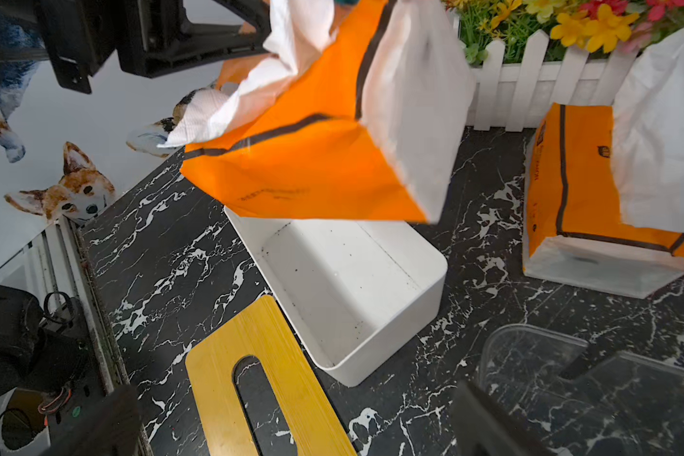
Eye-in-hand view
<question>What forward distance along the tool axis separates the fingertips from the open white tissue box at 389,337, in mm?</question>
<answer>136 mm.</answer>
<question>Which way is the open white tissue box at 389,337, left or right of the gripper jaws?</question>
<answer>Right.</answer>
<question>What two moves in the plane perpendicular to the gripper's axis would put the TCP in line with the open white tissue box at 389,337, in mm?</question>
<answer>75 mm to the right / 116 mm down.</answer>
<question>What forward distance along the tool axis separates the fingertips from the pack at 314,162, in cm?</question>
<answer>9.5 cm.</answer>
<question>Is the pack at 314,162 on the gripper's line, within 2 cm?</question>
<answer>No.</answer>
